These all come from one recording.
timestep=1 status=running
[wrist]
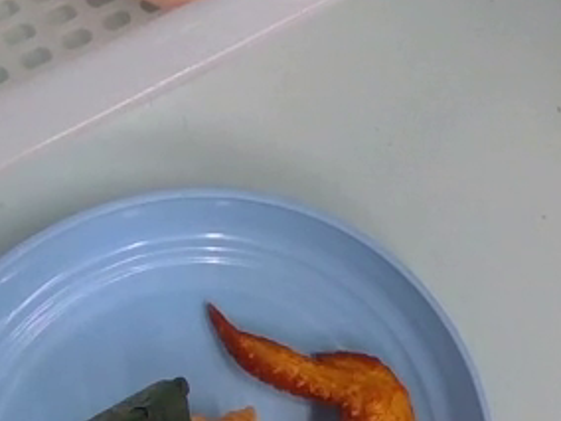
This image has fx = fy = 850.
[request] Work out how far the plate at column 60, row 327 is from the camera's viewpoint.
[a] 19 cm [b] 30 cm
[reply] [b] 30 cm
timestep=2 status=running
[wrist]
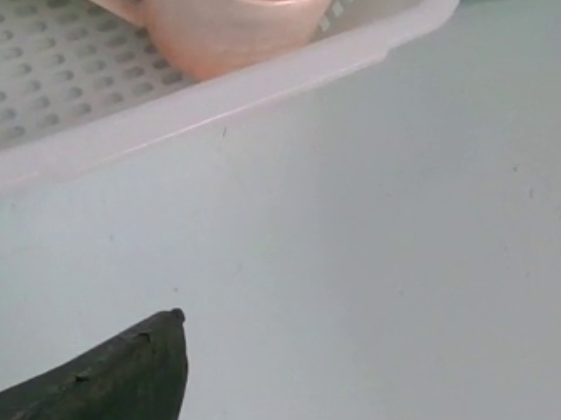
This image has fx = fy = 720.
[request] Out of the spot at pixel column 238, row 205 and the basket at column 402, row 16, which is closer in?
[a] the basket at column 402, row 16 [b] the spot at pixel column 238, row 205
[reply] [a] the basket at column 402, row 16
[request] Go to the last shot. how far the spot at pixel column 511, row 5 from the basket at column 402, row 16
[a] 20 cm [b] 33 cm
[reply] [a] 20 cm
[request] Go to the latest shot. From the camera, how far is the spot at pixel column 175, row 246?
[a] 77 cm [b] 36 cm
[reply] [b] 36 cm
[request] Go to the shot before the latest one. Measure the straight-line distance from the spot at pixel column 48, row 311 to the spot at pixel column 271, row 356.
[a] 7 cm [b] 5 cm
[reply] [a] 7 cm
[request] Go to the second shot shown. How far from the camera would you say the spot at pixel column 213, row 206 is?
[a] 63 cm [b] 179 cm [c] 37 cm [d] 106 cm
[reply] [c] 37 cm
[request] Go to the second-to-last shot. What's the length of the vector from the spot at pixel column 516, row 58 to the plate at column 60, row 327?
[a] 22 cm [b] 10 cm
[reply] [a] 22 cm
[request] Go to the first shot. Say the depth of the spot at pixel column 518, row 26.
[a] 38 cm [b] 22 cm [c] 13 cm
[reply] [a] 38 cm
